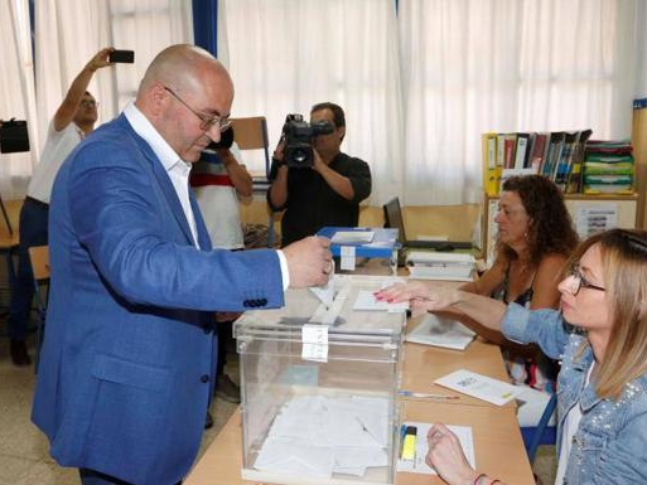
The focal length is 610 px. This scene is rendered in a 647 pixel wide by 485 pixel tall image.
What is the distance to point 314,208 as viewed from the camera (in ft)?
10.2

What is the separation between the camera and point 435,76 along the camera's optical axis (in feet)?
13.1

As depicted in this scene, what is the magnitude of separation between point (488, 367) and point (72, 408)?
125cm

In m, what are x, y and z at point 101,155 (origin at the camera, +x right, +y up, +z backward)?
(-0.42, 0.17, -1.14)

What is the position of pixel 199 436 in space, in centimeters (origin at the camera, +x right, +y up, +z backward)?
(-29, -46, -143)

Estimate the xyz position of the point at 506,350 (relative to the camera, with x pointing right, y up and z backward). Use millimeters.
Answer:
(675, -401, -2290)

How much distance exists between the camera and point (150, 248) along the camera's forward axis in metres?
1.04

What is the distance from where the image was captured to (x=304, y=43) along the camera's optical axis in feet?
13.5

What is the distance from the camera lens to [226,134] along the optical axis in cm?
271

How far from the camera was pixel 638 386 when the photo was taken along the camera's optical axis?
1207mm

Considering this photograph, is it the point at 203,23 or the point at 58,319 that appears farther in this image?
the point at 203,23

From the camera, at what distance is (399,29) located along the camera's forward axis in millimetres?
3997

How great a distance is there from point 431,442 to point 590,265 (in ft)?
1.66

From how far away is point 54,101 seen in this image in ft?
15.2

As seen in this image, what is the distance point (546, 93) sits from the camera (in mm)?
3879

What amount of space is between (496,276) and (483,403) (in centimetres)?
111

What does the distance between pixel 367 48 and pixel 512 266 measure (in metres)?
2.04

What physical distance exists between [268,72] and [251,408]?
130 inches

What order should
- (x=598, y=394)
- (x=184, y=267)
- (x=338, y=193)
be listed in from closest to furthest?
(x=184, y=267)
(x=598, y=394)
(x=338, y=193)

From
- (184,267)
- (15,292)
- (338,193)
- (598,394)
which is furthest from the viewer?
(15,292)

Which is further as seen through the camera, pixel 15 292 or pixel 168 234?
pixel 15 292

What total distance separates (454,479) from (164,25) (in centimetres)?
399

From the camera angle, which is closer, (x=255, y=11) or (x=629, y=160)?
(x=629, y=160)
